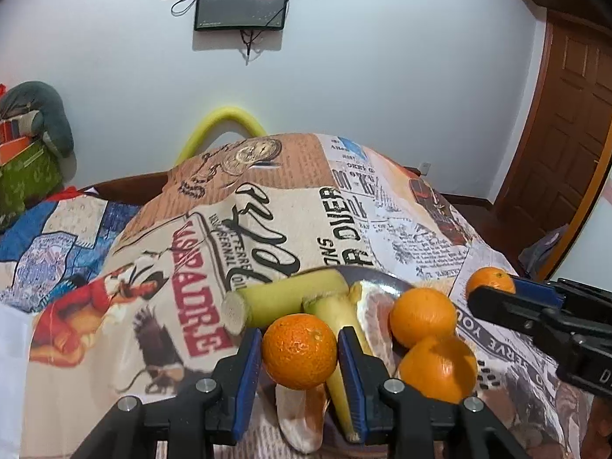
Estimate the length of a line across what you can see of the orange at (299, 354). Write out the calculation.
True span ≈ 3.4 cm
Edge pixels: (299, 313), (299, 390)
Span in the image = 390 - 313 = 77 px
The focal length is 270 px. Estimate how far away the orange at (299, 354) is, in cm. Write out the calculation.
Depth = focal length × true span / span in the image = 270 × 3.4 / 77 = 11.9 cm
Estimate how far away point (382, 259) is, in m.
0.348
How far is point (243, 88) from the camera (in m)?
1.061
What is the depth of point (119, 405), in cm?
6.0
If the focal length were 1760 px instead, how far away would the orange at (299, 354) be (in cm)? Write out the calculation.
Depth = focal length × true span / span in the image = 1760 × 3.4 / 77 = 77.7 cm
